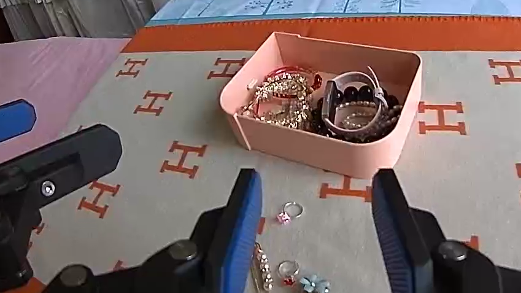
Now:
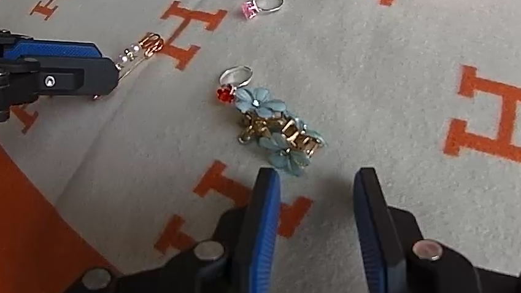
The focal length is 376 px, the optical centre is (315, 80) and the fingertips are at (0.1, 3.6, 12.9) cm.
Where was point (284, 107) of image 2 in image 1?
[328, 283]
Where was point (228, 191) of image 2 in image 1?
out of view
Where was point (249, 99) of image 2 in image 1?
[308, 283]
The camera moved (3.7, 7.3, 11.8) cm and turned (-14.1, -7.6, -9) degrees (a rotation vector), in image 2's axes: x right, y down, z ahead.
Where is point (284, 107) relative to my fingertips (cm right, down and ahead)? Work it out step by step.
Same point in image 1: (328, 283)
Lens distortion: too large to triangulate
Depth ≈ 14.9 cm
Right of the camera = (x − centre x) × depth / focal length = (284 − 315) × 14.9 / 376 = -1.2 cm
Down from the camera = (y − centre y) × depth / focal length = (107 − 80) × 14.9 / 376 = 1.1 cm
From the fingertips = (right, down, depth) − fingertips = (-1.2, 1.1, 14.9) − (0.1, 3.6, 12.9) = (-1.3, -2.5, 2.0) cm
Would closing now pinch that exact spot? no
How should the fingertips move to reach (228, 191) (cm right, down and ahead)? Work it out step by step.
Same point in image 1: out of view, so can't triangulate
Depth ≈ 13.8 cm
Right of the camera ≈ -3.4 cm
Down from the camera ≈ 4.3 cm
From the fingertips = (right, down, depth) − fingertips = (-3.4, 4.3, 13.8) − (0.1, 3.6, 12.9) = (-3.5, 0.7, 0.9) cm
Would closing now pinch that exact spot? maybe
